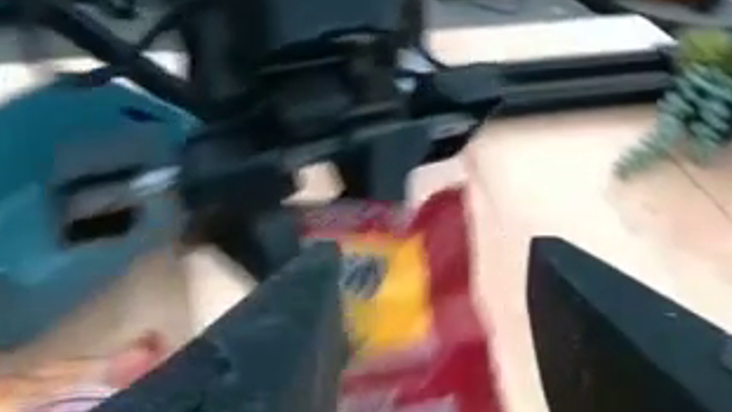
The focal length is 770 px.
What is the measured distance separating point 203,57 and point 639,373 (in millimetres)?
239

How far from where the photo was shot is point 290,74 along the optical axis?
0.887ft

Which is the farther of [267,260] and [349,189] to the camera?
[349,189]

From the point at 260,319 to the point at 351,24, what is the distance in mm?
183

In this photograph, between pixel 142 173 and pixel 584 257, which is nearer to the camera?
pixel 584 257

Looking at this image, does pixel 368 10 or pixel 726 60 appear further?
pixel 726 60

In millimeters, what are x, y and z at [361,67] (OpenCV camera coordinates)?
(-2, -51, 276)

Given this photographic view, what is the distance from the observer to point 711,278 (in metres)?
0.55

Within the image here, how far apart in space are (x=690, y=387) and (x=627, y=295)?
0.80 inches

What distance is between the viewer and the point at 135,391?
0.07 metres

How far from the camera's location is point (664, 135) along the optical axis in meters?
0.66

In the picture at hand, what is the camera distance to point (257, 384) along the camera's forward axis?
0.07 meters

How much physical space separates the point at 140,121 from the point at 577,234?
0.34 meters

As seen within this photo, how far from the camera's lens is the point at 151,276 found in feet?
1.72

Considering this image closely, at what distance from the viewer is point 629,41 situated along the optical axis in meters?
0.83

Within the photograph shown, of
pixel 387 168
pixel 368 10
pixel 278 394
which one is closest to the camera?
pixel 278 394

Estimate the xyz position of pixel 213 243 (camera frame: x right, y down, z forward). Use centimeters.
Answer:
(-5.6, 1.3, 28.3)

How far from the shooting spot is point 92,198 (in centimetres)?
25.8

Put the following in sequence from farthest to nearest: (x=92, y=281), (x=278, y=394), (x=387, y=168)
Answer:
(x=92, y=281)
(x=387, y=168)
(x=278, y=394)

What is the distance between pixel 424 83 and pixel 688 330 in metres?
0.24

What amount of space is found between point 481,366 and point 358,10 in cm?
11.8

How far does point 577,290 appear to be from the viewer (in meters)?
0.09

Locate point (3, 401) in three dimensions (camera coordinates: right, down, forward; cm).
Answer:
(-18.6, 10.0, 39.8)
